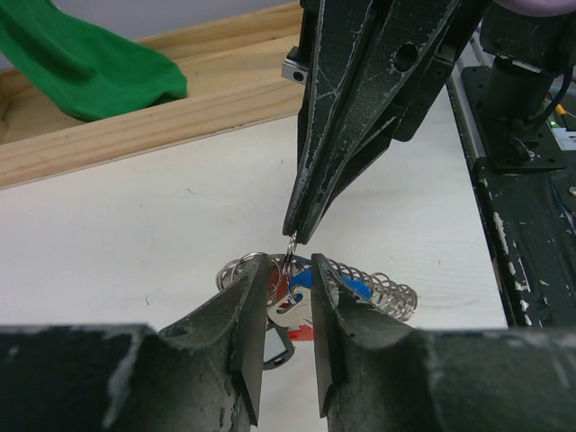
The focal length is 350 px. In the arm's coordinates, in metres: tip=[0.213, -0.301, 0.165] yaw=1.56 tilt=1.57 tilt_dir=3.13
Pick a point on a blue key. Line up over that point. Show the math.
Blue key: pixel (302, 279)
Spot straight below the gripper: (289, 266)
Error right in the picture ~ 0.005 m
Error up in the picture ~ -0.005 m
Picture right, in the arm's axes = (cos(yaw), sin(yaw)) = (cos(1.56), sin(1.56)) = (0.011, 1.000)
Picture up, in the arm's axes = (-sin(yaw), cos(yaw)) = (-1.000, 0.011)
Move = error right * picture right + error up * picture up = 0.005 * (0.011, 1.000) + (-0.005) * (-1.000, 0.011) = (0.005, 0.005) m
New position = tip + move = (0.213, -0.301) + (0.005, 0.005) = (0.218, -0.296) m
Distance to move = sqrt(0.005**2 + 0.005**2) = 0.007 m
Already lined up (within 0.02 m)? 0.007 < 0.02, so yes
